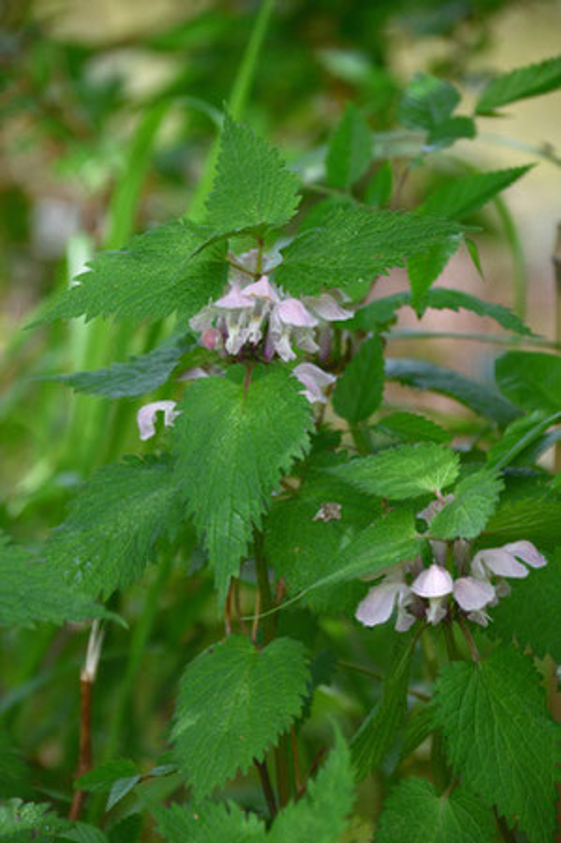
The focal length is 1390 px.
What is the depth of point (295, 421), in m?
0.42
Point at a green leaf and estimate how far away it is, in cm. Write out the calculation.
Pixel: (237, 455)
Endpoints: (220, 599), (259, 367)
Size in the image = sqrt((259 - 220)^2 + (599 - 367)^2) = 235 px
Real size: about 7.2 cm
Depth = focal length * real size / size in the image = 1390 * 7.2 / 235 = 42.6 cm
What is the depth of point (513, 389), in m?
0.54
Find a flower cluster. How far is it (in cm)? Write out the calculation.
Pixel: (449, 588)
Endpoints: (357, 614), (543, 558)
Size in the image = sqrt((543 - 357)^2 + (614 - 558)^2) = 194 px
Real size: about 6.1 cm
Depth = focal length * real size / size in the image = 1390 * 6.1 / 194 = 43.7 cm
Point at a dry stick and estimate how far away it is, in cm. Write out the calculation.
Pixel: (87, 714)
Endpoints: (75, 819), (96, 620)
Size in the image = sqrt((96 - 75)^2 + (819 - 620)^2) = 200 px
Real size: about 7.9 cm
Depth = focal length * real size / size in the image = 1390 * 7.9 / 200 = 54.9 cm
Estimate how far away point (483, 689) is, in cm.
43.6
